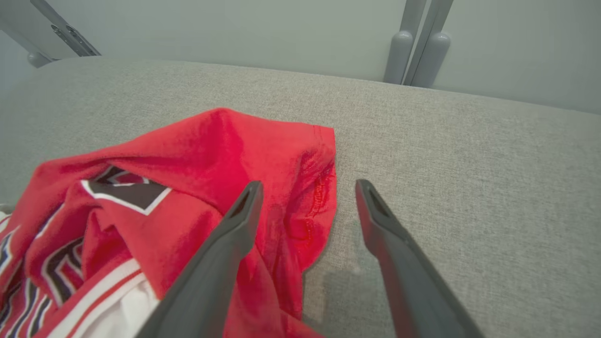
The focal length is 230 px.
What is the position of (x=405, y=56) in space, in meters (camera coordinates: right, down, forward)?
(0.220, -0.233, 0.476)

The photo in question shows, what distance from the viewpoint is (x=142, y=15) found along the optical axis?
1.912 ft

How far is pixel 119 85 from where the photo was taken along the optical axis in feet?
0.945

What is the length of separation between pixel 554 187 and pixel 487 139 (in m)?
0.057

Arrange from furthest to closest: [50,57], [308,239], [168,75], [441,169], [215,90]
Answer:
1. [50,57]
2. [168,75]
3. [215,90]
4. [441,169]
5. [308,239]

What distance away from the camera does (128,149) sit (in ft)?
0.396

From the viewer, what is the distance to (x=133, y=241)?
0.102m

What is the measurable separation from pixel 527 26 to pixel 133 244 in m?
0.591

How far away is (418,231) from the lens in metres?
0.159

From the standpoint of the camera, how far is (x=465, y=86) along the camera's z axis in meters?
0.502

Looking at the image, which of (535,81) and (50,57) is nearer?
(535,81)

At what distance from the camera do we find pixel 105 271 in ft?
0.364

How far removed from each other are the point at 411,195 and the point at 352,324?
9.7 centimetres

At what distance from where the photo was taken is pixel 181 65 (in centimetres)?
30.4

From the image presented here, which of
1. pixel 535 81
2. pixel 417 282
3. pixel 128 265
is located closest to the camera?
pixel 417 282

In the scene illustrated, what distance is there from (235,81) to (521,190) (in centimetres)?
28.7

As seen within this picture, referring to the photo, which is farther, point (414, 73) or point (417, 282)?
point (414, 73)

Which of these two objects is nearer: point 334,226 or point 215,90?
point 334,226

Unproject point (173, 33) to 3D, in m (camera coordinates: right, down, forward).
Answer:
(-0.336, -0.362, 0.606)

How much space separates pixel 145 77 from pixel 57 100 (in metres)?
0.126

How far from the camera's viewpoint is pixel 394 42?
1.516 ft

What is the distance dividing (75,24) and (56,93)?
24.71 inches

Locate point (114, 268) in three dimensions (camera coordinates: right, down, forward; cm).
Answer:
(-9.2, 5.0, 11.2)
